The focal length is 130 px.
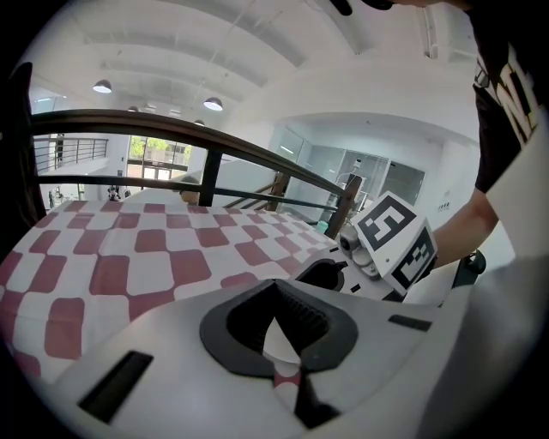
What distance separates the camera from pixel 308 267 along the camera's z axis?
18.4 centimetres

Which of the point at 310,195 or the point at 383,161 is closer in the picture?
the point at 383,161

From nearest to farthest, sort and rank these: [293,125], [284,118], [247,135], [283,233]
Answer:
1. [283,233]
2. [284,118]
3. [293,125]
4. [247,135]

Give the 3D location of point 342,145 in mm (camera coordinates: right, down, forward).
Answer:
(1935, -2067, 3116)

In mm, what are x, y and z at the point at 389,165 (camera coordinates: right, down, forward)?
(2793, -1281, 2404)

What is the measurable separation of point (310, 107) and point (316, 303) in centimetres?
278.1

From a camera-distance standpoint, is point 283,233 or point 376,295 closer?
point 376,295

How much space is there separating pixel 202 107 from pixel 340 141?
523.9 centimetres

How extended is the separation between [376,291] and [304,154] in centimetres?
442.9

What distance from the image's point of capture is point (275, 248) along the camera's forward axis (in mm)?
353

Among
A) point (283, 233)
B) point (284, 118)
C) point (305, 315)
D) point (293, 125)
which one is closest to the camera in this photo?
point (305, 315)

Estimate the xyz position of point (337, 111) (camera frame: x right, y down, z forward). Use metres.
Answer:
(0.957, -1.611, 1.507)

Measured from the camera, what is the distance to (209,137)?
0.395 m

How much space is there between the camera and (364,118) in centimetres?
138.8

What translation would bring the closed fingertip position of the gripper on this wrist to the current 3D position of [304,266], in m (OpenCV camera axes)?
(0.040, 0.020, 0.079)

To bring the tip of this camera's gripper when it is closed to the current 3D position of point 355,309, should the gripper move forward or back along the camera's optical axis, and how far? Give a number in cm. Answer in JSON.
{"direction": "back", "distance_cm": 5.7}

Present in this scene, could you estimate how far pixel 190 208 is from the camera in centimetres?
39.3

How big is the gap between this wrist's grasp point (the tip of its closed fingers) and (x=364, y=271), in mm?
88

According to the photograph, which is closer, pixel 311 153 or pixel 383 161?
pixel 383 161

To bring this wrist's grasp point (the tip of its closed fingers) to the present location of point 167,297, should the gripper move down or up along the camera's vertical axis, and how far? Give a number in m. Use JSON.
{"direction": "down", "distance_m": 0.056}

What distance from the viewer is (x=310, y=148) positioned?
3.897m

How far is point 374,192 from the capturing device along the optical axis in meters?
2.738

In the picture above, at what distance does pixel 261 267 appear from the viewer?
0.262m

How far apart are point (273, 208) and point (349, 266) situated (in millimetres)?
2581

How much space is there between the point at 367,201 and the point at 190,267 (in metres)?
3.736

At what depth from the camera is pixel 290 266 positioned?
0.977ft

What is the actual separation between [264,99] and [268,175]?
97.46 inches
